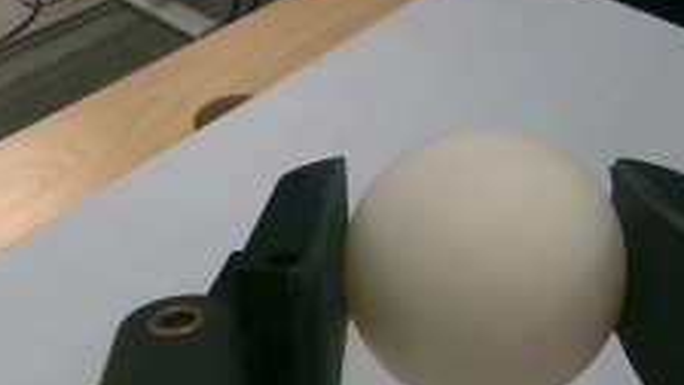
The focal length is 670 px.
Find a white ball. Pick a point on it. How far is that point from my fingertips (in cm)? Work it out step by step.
Where the fingertips would meet: pixel (464, 243), depth: about 10.8 cm
White ball: pixel (483, 273), depth: about 9.5 cm
Ahead = object depth - fingertip depth = 9.5 - 10.8 = -1.3 cm
Right of the fingertips: about 0.2 cm
Down from the fingertips: about 0.5 cm
Distance = sqrt(ahead^2 + right^2 + down^2) = sqrt((-1.3)^2 + 0.2^2 + 0.5^2) = 1.4 cm
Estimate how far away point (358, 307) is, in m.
0.105
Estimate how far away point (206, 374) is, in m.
0.068
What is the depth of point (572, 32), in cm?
43.9
